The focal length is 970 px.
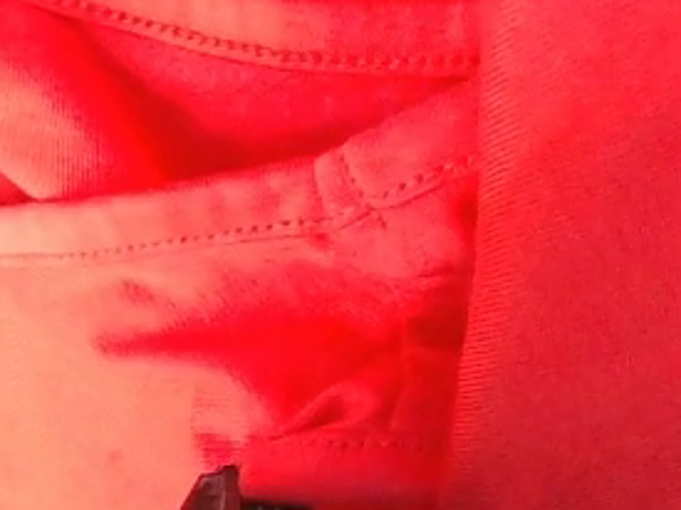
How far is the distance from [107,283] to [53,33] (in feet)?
0.128

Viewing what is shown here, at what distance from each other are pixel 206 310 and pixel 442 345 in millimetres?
37

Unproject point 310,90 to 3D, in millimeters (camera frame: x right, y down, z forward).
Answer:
(-4, -23, 143)

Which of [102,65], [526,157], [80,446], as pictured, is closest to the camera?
[526,157]

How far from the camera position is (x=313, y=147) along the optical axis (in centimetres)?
14.6

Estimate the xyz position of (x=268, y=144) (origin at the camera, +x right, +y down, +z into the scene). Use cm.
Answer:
(-1.1, -1.6, 14.8)

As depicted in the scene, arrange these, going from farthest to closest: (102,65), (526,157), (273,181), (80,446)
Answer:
(80,446), (102,65), (273,181), (526,157)

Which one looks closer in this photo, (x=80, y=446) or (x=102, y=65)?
(x=102, y=65)

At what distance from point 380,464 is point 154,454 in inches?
2.85

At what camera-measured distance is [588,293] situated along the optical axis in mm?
109

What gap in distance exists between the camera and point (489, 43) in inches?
4.16

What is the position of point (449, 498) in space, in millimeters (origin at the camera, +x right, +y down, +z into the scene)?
(13, 30, 117)

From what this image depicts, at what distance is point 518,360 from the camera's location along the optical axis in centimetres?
11.1

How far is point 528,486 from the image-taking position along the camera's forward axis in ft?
0.378

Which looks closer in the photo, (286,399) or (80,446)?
(286,399)

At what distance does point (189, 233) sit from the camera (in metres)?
0.141

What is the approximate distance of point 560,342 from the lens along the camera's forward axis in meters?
0.110

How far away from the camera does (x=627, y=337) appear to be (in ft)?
0.358

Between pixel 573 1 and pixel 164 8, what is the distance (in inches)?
2.65

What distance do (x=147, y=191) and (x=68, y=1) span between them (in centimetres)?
3.3

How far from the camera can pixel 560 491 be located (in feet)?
0.377
